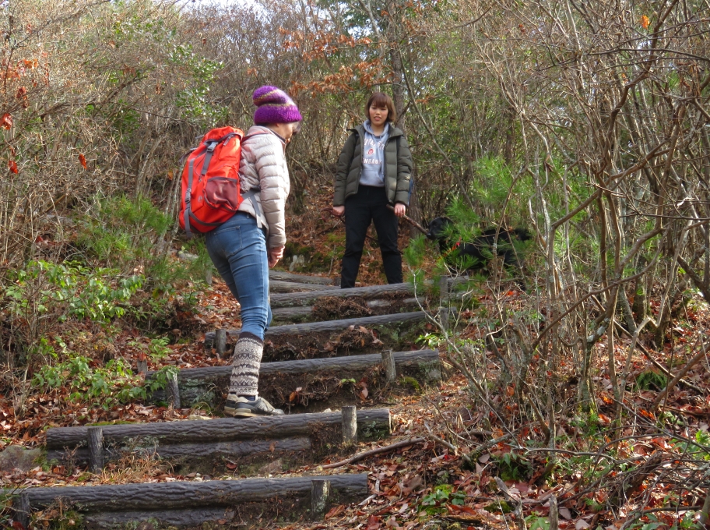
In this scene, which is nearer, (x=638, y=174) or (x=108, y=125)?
(x=638, y=174)

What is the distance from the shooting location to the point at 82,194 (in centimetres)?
736

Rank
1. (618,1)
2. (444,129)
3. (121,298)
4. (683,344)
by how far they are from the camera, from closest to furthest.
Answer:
(618,1), (683,344), (121,298), (444,129)

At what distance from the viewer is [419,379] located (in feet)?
17.7

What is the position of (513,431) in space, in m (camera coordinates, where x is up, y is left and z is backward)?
(-0.88, -0.84, -3.81)

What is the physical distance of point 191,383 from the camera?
559 centimetres

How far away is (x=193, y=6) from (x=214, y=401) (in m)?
9.29

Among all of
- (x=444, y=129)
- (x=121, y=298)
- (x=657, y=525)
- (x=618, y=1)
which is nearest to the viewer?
(x=657, y=525)

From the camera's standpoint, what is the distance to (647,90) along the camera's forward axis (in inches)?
210

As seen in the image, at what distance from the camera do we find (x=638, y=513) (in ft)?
9.29

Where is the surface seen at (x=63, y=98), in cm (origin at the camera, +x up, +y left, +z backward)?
(145, 254, -625)

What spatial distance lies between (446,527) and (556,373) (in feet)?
3.55

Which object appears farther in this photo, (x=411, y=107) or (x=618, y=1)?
(x=411, y=107)

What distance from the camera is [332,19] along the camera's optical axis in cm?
1171

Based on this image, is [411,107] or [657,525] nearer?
[657,525]

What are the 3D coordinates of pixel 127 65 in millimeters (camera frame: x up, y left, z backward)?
(2234, 2548, -8031)

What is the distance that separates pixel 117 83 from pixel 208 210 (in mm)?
4073

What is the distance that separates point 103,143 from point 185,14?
16.1 feet

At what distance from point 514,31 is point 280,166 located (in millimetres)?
2307

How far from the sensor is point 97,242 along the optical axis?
6.61 m

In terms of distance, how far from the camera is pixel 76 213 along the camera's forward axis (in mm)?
7000

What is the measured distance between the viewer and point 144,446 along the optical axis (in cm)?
473

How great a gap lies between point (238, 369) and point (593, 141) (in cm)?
265
